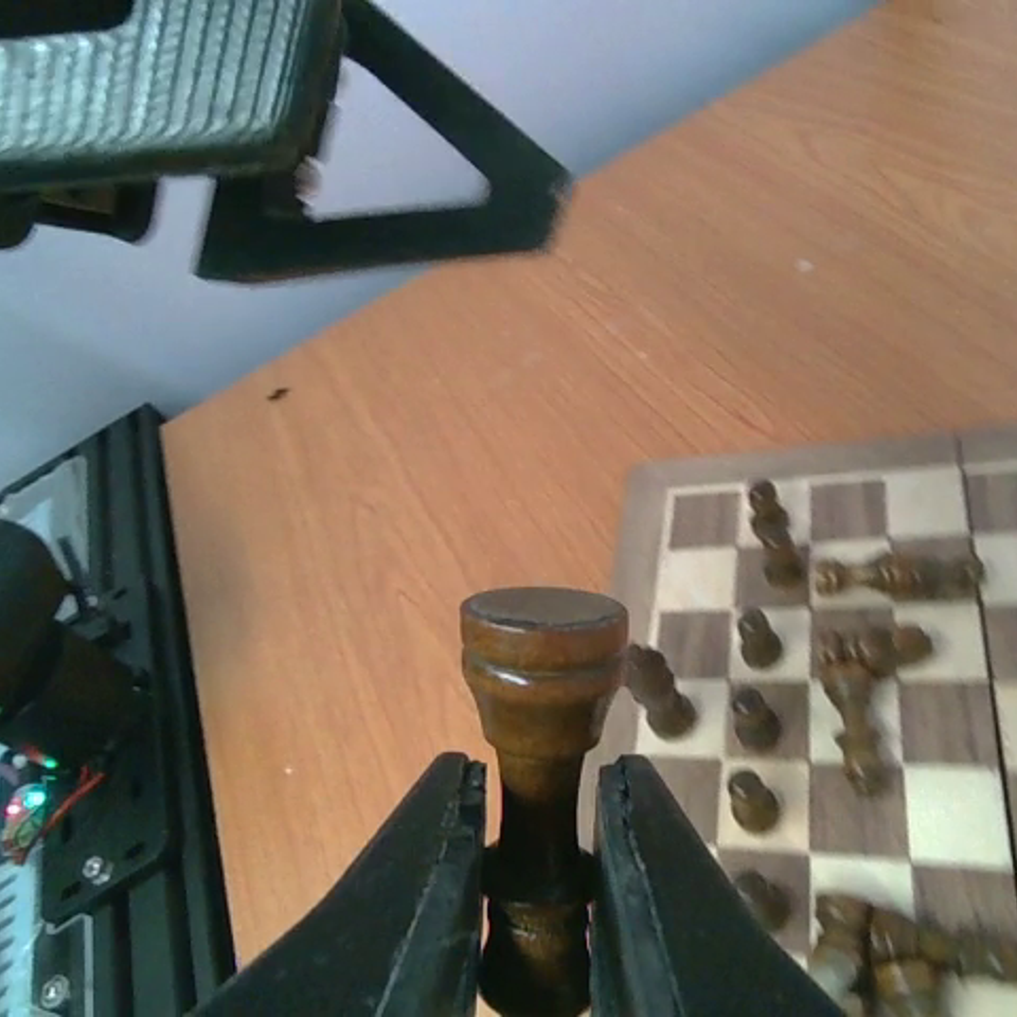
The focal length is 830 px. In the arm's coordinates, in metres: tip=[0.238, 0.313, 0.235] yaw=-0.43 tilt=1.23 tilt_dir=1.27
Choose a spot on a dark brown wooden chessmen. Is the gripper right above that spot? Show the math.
Dark brown wooden chessmen: at (541, 647)
Spot straight below the gripper: (550, 787)
Gap right in the image ≈ 0.007 m
Gap up in the image ≈ 0.004 m
Image right, in the arm's axes = (cos(yaw), sin(yaw)) = (cos(-0.43), sin(-0.43)) = (0.909, -0.417)
Image up, in the arm's axes = (-sin(yaw), cos(yaw)) = (0.417, 0.909)
Move = gap right * image right + gap up * image up = 0.007 * (0.909, -0.417) + 0.004 * (0.417, 0.909) = (0.008, 0.001) m
Target = tip + move = (0.238, 0.313) + (0.008, 0.001) = (0.246, 0.314) m
Distance to move = sqrt(0.008^2 + 0.001^2) = 0.008 m
Lined up (within 0.02 m)? 0.008 < 0.02, so yes
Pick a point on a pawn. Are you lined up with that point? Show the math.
Pawn: at (761, 647)
Spot straight below the gripper: (550, 787)
Gap right in the image ≈ 0.015 m
Gap up in the image ≈ 0.125 m
Image right, in the arm's axes = (cos(yaw), sin(yaw)) = (cos(-0.43), sin(-0.43)) = (0.909, -0.417)
Image up, in the arm's axes = (-sin(yaw), cos(yaw)) = (0.417, 0.909)
Move = gap right * image right + gap up * image up = 0.015 * (0.909, -0.417) + 0.125 * (0.417, 0.909) = (0.066, 0.107) m
Target = tip + move = (0.238, 0.313) + (0.066, 0.107) = (0.304, 0.420) m
Distance to move = sqrt(0.066^2 + 0.107^2) = 0.126 m
Lined up (within 0.02 m)? 0.126 >= 0.02, so no
